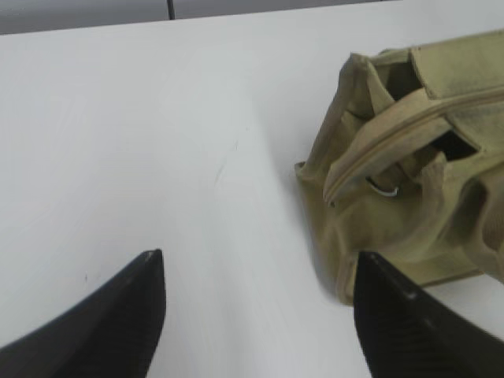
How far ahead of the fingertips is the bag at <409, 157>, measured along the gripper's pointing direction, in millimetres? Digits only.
123

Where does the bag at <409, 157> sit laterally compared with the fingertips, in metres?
right by 0.092

